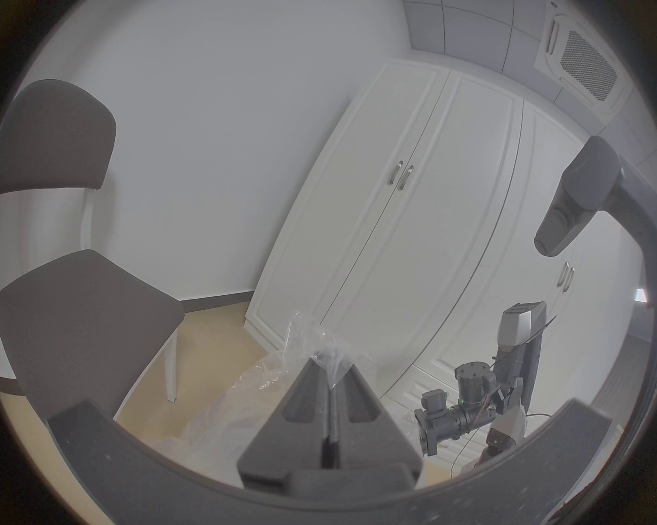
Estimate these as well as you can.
Q1. How far is the spot at pixel (465, 152) away from the spot at pixel (423, 212) (centimetres)? Leave out the unit.
A1. 31.5

Q2. Need depth of the spot at pixel (207, 308) from the camera. Measure in centimetres. Leave out the unit.
A2. 91.4

Q3. How far is the spot at pixel (214, 317) from where the picture was taken (centimetres)? Leave out the unit.
A3. 89.2

Q4. I'd like the distance from the camera to the spot at pixel (394, 175). Measure in centimetres. Leave out the unit.
A4. 61.9

Q5. Report the depth value at the spot at pixel (423, 212). Measure in centimetres. Leave out the unit.
A5. 58.2

Q6. What is the distance between the camera and the spot at pixel (465, 152) (centimetres)? Leave out the unit.
A6. 49.7

